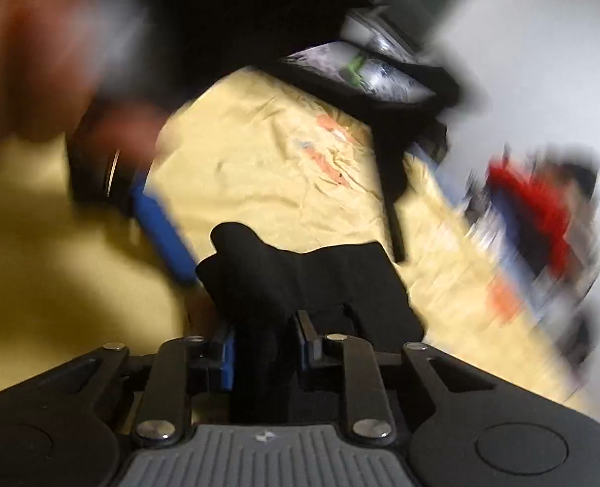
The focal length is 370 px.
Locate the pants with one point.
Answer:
[303,285]

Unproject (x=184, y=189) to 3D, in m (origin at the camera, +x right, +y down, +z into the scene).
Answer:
(-0.068, -0.032, 0.209)

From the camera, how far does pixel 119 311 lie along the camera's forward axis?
129mm

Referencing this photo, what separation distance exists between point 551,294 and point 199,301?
219.5 centimetres

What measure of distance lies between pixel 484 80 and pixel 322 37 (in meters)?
3.22

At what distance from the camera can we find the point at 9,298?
0.316ft

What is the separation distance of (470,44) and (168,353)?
3.41 meters

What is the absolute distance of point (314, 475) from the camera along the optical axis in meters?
0.04

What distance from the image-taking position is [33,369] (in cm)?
8.8

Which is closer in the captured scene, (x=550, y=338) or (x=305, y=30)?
(x=305, y=30)

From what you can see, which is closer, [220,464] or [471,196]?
[220,464]

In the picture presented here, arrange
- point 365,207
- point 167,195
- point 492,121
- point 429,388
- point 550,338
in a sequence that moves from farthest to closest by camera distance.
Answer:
point 492,121
point 550,338
point 365,207
point 167,195
point 429,388

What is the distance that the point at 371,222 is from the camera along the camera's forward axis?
38.3cm

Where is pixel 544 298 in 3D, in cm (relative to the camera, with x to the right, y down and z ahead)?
(135.5, 30.5, 168.9)

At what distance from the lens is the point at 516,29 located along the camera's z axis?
2380mm

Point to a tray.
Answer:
(368, 73)

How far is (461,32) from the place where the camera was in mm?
2507

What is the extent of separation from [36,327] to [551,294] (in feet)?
7.42

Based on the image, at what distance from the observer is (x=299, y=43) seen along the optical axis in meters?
0.08
